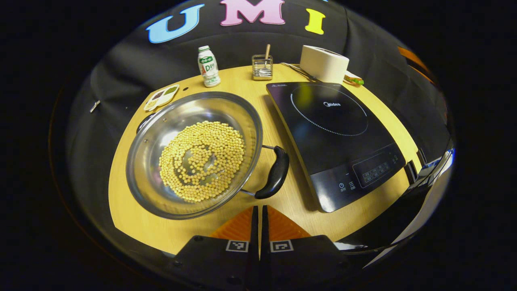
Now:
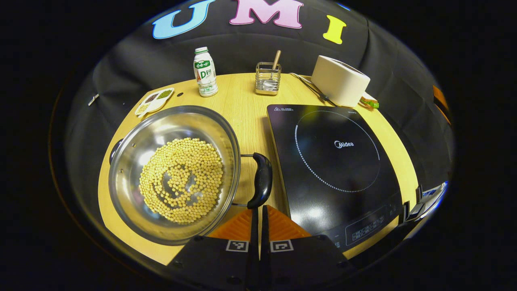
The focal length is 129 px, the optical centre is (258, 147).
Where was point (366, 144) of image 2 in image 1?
[352, 105]
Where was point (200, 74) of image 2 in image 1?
[205, 68]
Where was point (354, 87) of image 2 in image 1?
[337, 67]
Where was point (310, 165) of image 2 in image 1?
[307, 117]
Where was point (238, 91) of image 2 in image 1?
[238, 80]
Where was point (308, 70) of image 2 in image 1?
[296, 59]
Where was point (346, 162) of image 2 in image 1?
[336, 115]
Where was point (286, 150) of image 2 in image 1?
[286, 109]
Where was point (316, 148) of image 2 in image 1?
[309, 106]
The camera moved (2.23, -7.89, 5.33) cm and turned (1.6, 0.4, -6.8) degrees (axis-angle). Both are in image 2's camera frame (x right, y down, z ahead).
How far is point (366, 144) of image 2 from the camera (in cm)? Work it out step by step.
Same point in image 1: (352, 105)
Lens distortion: too large to triangulate
Estimated depth ~ 20.1 cm
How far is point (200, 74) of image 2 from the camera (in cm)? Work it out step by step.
Same point in image 1: (205, 68)
Lens distortion: too large to triangulate
Estimated depth ~ 30.4 cm
